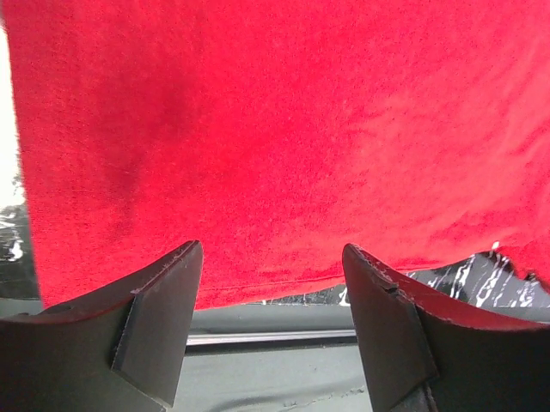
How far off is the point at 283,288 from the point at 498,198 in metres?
0.242

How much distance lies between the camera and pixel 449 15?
0.223 metres

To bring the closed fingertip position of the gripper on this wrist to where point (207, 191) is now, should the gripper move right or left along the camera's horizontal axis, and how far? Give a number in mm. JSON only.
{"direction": "left", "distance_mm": 38}

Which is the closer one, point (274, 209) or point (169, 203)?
point (169, 203)

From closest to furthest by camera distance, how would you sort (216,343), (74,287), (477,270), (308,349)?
1. (74,287)
2. (216,343)
3. (308,349)
4. (477,270)

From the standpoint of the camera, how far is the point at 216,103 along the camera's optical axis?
0.589 ft

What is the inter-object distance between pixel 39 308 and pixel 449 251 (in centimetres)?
32.8

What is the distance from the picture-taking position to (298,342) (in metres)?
0.283

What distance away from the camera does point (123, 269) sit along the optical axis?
0.190m

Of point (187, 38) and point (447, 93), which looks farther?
point (447, 93)

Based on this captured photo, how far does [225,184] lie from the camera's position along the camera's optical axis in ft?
0.651

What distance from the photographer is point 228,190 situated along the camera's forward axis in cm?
20.0

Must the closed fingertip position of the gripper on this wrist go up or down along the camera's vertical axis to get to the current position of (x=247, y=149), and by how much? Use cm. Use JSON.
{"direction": "up", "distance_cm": 5.4}

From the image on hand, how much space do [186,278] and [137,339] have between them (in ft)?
0.140

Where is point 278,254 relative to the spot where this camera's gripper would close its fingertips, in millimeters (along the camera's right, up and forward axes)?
(4, -12, 86)

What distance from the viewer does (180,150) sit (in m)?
0.180

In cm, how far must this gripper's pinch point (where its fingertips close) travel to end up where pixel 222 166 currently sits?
6.9

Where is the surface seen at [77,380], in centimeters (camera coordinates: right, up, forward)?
(-3.6, -3.1, 6.0)

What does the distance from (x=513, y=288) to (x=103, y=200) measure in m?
0.474

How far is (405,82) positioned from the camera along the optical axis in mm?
228

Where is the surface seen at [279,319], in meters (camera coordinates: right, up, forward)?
(0.003, -0.087, 0.263)

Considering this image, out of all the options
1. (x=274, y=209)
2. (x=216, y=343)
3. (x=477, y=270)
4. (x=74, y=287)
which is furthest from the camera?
(x=477, y=270)

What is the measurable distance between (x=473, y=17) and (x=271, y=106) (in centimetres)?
16.5

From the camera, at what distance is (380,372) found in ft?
0.330

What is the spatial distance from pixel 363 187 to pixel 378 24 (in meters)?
0.107

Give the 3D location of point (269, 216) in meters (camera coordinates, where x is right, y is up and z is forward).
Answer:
(-0.005, -0.005, 0.220)

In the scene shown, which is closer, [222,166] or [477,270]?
[222,166]
